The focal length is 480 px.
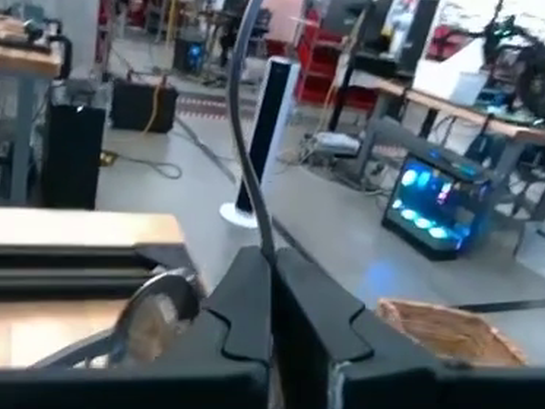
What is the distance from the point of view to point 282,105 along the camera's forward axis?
8.542 feet

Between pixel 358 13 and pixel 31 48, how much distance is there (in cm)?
278.7

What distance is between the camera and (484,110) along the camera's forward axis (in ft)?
9.631

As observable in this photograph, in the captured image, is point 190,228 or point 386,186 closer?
point 190,228

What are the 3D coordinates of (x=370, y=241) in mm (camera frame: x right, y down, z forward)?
(578, 223, 2942)

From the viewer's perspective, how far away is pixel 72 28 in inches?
139.90

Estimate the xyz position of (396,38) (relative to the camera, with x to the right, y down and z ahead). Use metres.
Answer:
(0.953, -1.289, 3.792)

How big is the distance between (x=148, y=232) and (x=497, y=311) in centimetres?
237.5

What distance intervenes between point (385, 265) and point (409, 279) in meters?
0.151

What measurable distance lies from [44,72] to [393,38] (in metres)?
2.972

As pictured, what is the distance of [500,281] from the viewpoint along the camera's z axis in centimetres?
290.3

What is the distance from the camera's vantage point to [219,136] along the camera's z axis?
13.706 feet

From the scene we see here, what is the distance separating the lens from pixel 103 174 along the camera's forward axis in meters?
2.857

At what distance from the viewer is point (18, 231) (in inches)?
21.26

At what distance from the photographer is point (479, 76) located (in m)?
3.058

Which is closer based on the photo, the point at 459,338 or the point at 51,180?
the point at 459,338

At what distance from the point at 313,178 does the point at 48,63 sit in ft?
8.328

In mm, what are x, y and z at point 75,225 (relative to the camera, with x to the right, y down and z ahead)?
(-253, 27, 588)

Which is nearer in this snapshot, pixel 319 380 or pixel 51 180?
pixel 319 380

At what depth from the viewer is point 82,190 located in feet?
7.289

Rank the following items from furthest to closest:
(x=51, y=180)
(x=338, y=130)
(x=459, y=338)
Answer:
(x=338, y=130) → (x=51, y=180) → (x=459, y=338)

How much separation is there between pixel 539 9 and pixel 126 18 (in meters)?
3.746

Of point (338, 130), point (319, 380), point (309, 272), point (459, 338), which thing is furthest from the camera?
point (338, 130)
